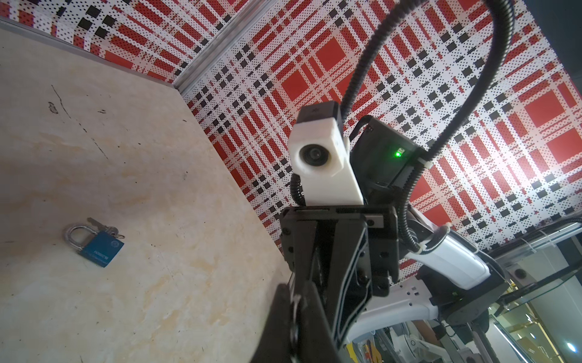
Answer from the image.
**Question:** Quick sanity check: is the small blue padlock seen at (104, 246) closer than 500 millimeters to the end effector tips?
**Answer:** yep

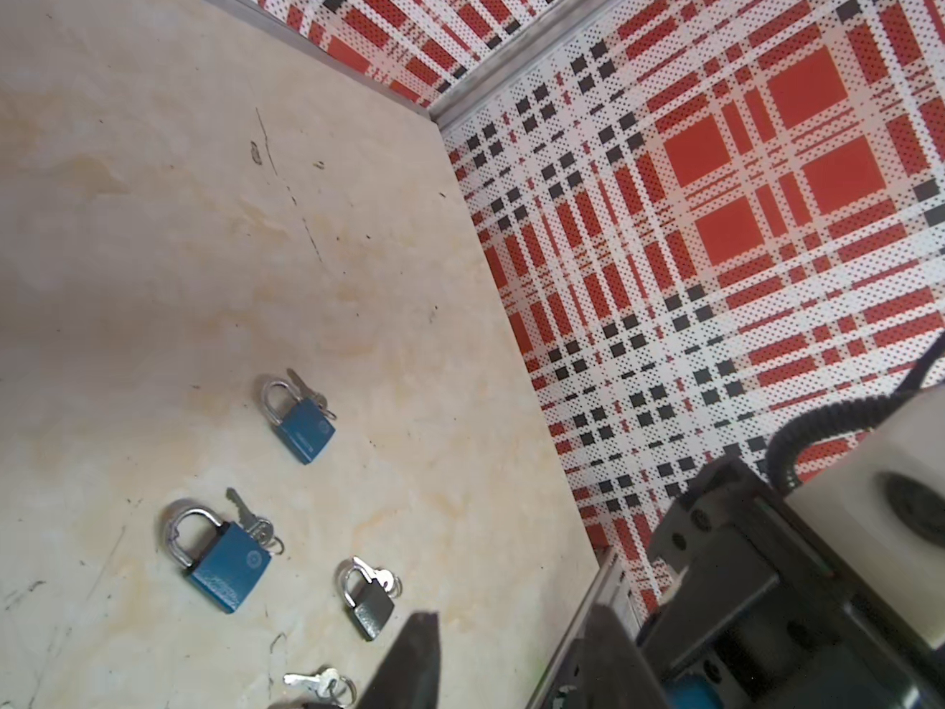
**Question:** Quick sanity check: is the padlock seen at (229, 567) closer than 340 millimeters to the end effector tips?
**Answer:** yep

